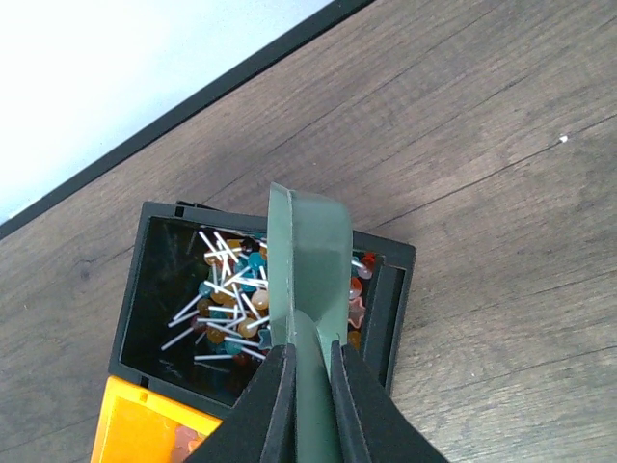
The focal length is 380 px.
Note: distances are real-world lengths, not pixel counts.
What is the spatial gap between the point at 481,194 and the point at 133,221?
0.312 m

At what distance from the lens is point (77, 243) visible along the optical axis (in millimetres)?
398

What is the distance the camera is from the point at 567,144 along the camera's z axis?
0.771ft

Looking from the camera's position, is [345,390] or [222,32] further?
[222,32]

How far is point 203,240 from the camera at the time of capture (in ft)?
0.997

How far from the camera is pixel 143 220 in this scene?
10.03 inches

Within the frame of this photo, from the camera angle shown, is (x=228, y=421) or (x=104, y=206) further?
(x=104, y=206)

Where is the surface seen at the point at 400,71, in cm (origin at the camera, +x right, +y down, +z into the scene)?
(7.1, -12.1, 28.4)

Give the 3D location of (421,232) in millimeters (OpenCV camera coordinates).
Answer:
(80, 1, 262)

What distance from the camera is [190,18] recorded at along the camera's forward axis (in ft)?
0.980

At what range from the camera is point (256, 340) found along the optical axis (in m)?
0.272

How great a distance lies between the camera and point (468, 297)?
246 millimetres

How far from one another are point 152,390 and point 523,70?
1.052ft

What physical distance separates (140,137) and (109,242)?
11.5 centimetres

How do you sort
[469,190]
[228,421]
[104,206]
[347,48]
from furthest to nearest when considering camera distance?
[104,206]
[347,48]
[469,190]
[228,421]

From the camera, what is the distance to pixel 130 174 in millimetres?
380

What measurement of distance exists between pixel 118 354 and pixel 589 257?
0.304m

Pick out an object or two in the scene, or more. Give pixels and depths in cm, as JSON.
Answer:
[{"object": "green scoop", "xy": [310, 246], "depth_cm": 12.3}, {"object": "stick candies", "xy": [226, 294], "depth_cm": 29.0}, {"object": "black bin", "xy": [130, 299], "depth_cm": 25.1}]
